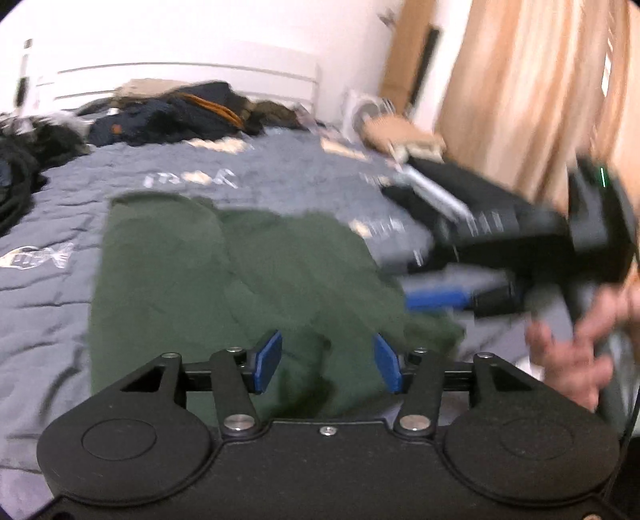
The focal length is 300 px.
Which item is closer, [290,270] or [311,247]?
[290,270]

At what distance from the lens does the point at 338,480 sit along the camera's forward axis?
0.04 m

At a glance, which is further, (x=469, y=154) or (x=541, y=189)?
(x=469, y=154)

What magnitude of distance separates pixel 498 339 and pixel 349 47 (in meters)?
2.15

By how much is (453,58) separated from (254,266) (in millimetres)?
1926

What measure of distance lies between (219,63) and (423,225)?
158.7 cm

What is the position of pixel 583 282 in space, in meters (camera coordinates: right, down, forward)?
(0.163, 0.012, 0.138)

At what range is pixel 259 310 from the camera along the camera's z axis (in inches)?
9.53

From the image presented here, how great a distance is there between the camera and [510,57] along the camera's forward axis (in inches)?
42.21

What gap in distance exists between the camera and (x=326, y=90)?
1847mm

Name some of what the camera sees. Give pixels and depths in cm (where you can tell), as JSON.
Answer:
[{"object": "grey-blue bedspread", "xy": [52, 304]}, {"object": "dark green garment", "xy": [224, 280], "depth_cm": 26.2}]

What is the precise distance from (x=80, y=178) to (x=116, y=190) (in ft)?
0.42

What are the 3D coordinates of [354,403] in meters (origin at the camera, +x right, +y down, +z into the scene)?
(0.019, 0.099, 0.195)

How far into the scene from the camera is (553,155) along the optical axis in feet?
3.31

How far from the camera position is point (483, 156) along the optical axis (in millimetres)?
1386

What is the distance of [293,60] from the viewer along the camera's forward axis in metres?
1.59

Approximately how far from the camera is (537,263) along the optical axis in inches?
5.91

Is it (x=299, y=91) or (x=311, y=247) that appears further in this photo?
(x=299, y=91)
